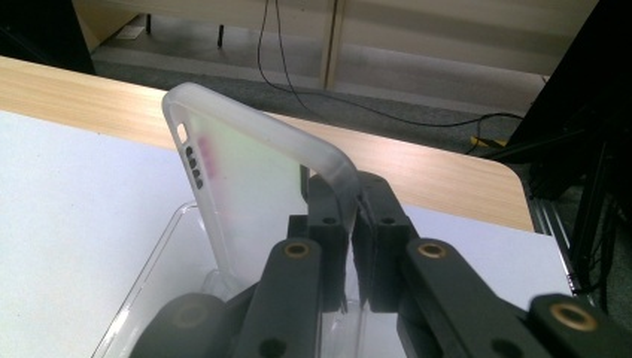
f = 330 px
In this photo, of pixel [82, 218] and pixel [526, 75], the one closer to the camera is pixel [82, 218].
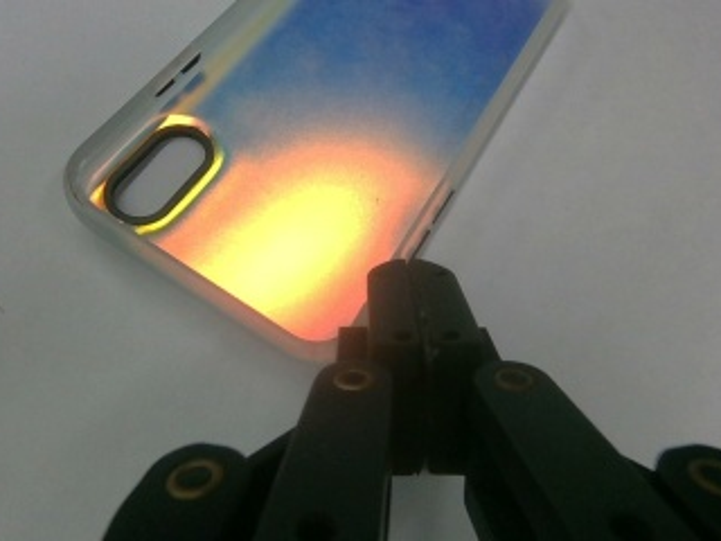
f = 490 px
In this photo, of pixel [505, 382] and pixel [433, 201], the one closer to the camera is pixel [505, 382].
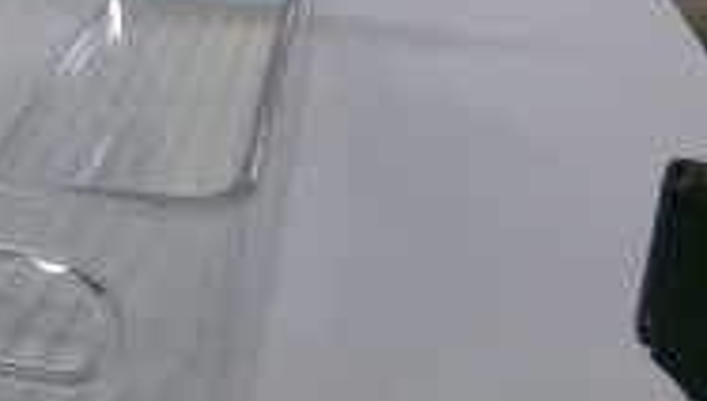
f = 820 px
In this photo, of pixel [221, 81] and pixel [103, 293], the one closer to the camera is pixel [103, 293].
